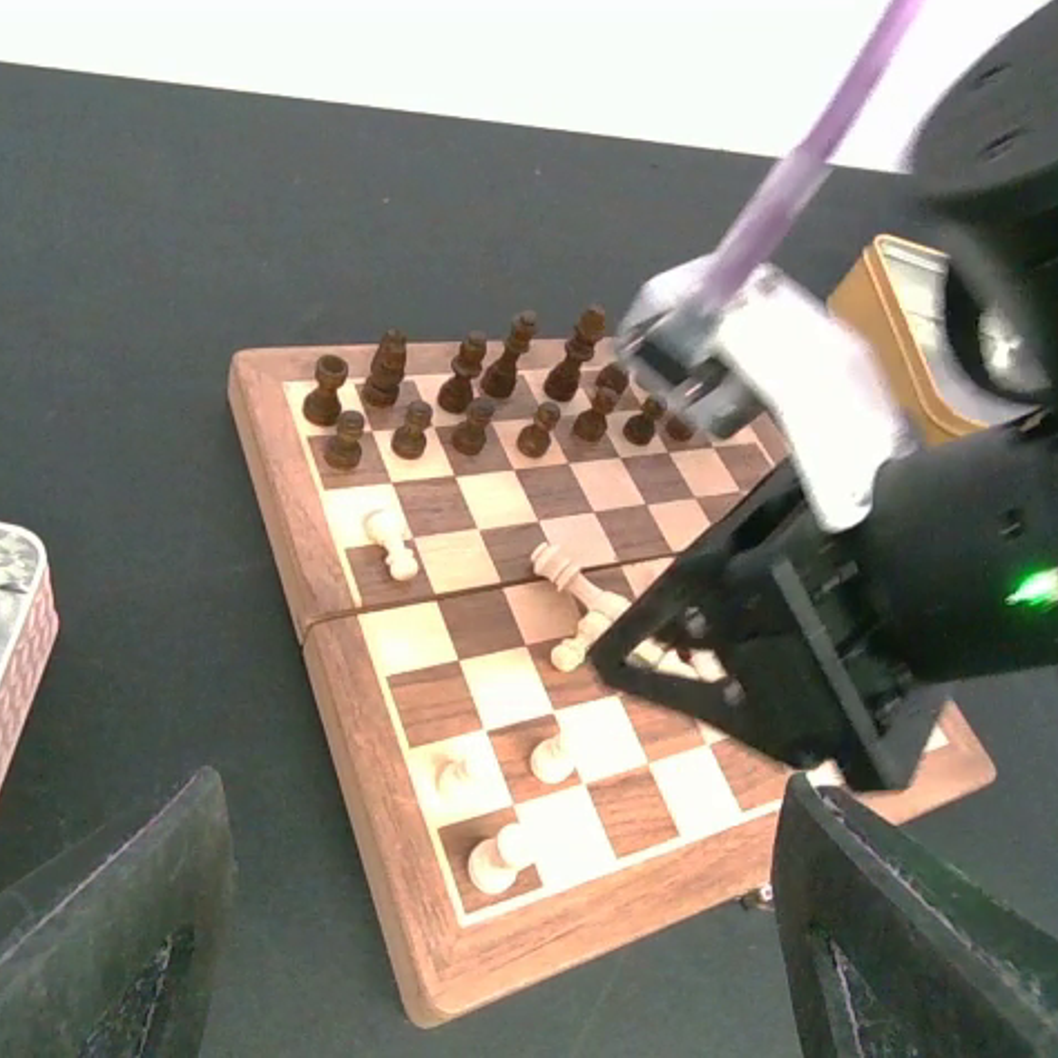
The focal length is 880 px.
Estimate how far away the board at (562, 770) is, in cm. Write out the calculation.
True span ≈ 14.4 cm
Endpoints: (509, 585), (613, 948)
Span in pixels = √((613 − 509)² + (948 − 585)²) = 378 px
Distance = focal length × true span ÷ span in pixels = 880 × 14.4 ÷ 378 = 33.5 cm
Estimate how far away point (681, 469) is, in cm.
44.9
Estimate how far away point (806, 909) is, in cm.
8.6
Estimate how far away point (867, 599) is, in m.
0.204
